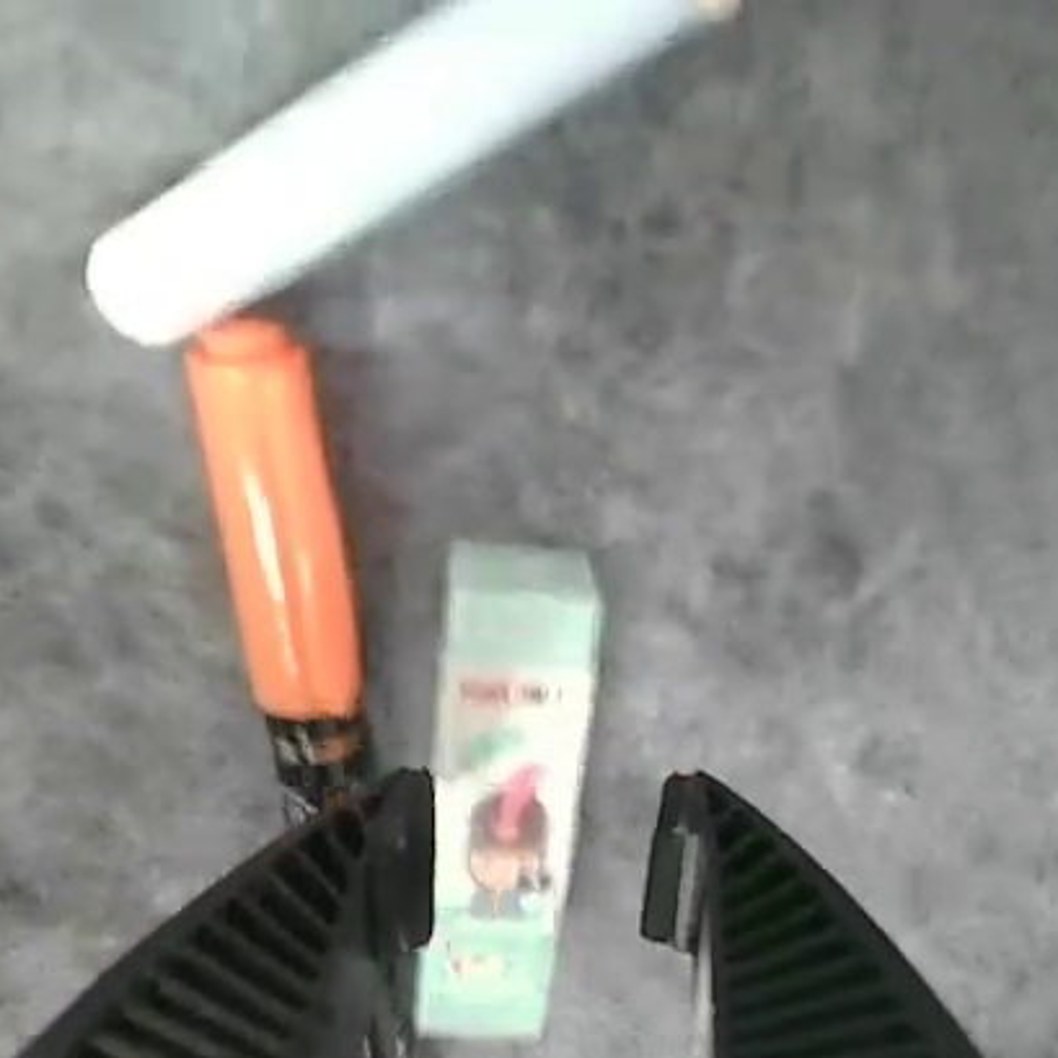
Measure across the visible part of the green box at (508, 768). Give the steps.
Actual size ~ 6.3 cm
Endpoints: (484, 1038), (528, 546)
Size in the image = sqrt((528 - 484)**2 + (1038 - 546)**2) = 494 px
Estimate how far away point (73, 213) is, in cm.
12.2
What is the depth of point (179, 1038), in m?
0.088
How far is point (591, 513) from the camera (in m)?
0.135
